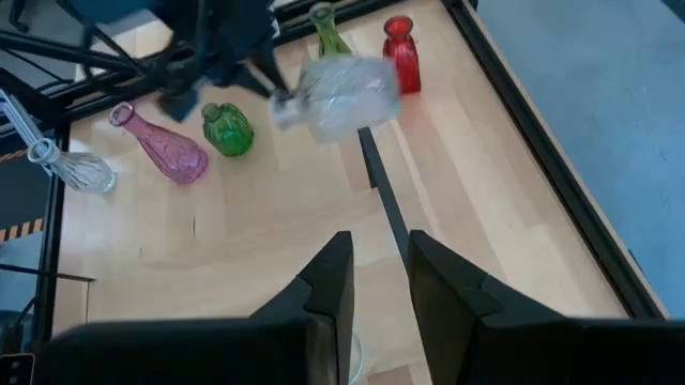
Question: Let me know the depth of the red vase seen at (401, 51). (in mm) Digits only.
Answer: 470

Question: Let me know the depth of the lifted vase seen at (343, 94). (in mm) Digits only.
Answer: 332

Question: Let me know the depth of the spot at (533, 153). (in mm) Digits only.
Answer: 454

Question: Let me know the depth of the spot at (115, 278). (in mm) Digits only.
Answer: 453

Question: Let me know the depth of the spot at (483, 224). (in mm) Digits only.
Answer: 433

Question: Let me know the depth of the spot at (550, 193). (in mm) Digits only.
Answer: 431

Question: So how far away from us is the spot at (382, 172) in this picture? (in mm) Digits only.
Answer: 291

Question: Does the camera see the spot at (184, 28) at a greater distance than the spot at (577, 221)? Answer yes or no.
Answer: no

